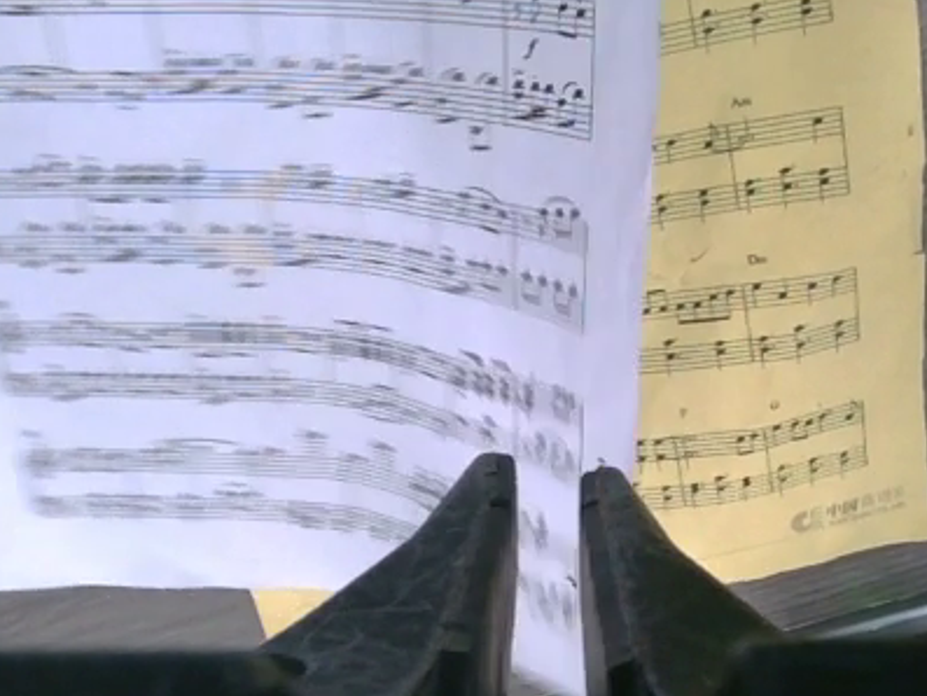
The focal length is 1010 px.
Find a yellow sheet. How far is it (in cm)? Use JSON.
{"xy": [776, 260], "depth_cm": 26.1}
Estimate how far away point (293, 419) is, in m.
0.28
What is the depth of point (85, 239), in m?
0.26
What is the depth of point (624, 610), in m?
0.09
